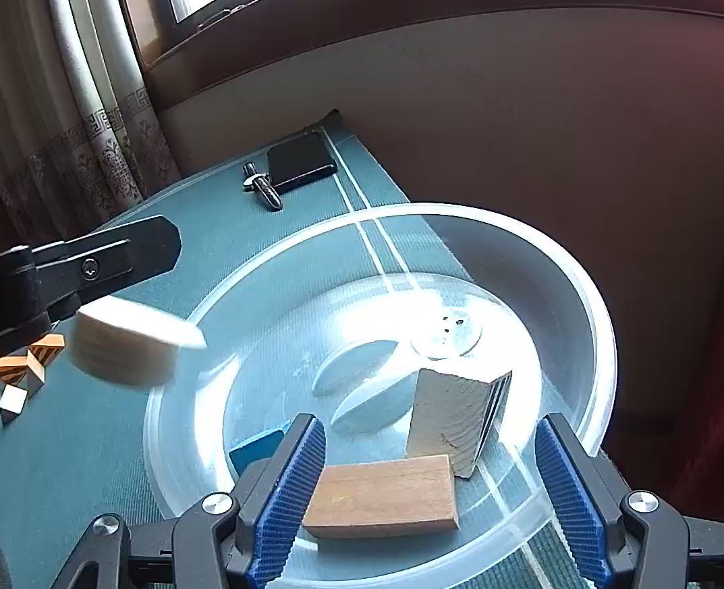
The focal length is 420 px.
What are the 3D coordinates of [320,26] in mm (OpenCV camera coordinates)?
(-76, -389, 518)

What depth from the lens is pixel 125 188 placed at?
2.557 ft

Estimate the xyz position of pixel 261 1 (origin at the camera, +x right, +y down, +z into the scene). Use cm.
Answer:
(-17.8, -45.4, 52.0)

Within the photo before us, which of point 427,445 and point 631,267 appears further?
point 631,267

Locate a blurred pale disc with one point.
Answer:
[127,346]

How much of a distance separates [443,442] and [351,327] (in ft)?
0.338

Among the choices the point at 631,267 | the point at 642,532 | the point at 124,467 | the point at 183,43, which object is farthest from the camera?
the point at 183,43

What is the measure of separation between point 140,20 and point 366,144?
62.9 centimetres

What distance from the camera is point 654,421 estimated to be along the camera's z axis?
2.149 ft

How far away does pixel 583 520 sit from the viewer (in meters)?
0.067

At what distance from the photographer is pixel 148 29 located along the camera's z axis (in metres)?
0.693

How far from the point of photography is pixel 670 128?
14.87 inches

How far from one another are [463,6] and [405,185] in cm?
29.3

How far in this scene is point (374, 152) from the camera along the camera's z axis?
0.624 m

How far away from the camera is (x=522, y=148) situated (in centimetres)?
50.6

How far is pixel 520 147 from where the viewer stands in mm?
506

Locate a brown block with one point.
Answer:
(380, 498)

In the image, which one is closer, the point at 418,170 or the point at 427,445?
the point at 427,445

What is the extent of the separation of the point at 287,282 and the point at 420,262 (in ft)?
0.289
